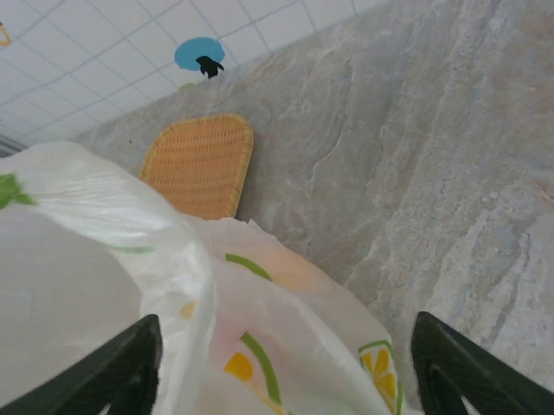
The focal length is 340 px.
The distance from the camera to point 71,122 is 0.711m.
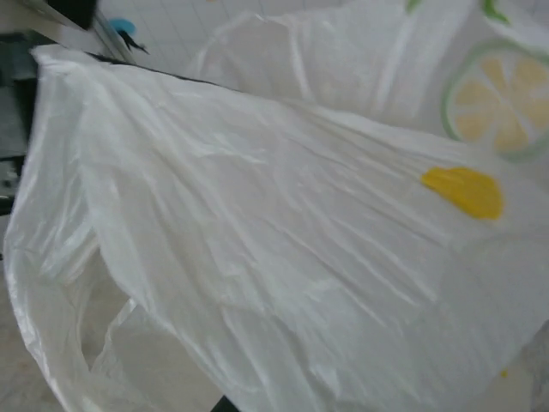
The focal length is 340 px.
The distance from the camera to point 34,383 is 0.463m.
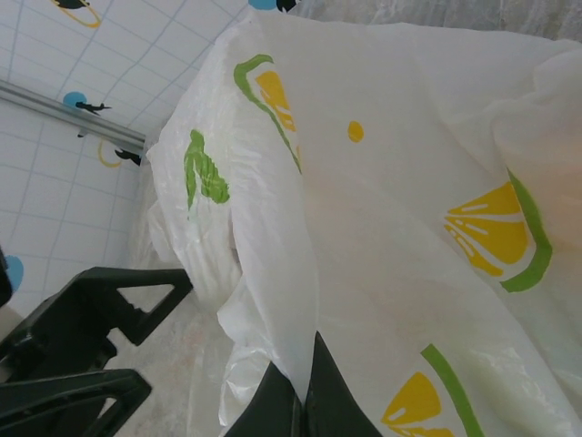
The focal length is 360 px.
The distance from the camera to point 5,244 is 0.700m.
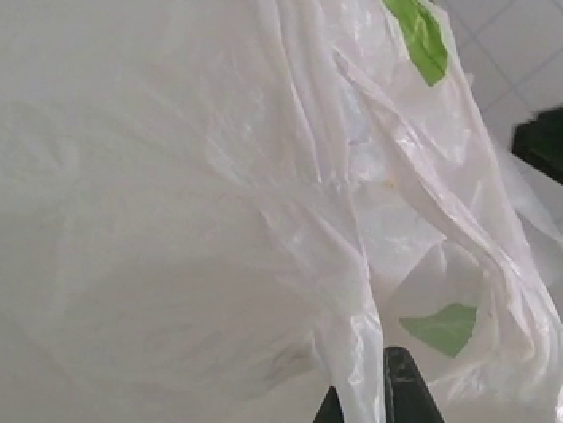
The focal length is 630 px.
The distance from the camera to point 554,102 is 0.598m.
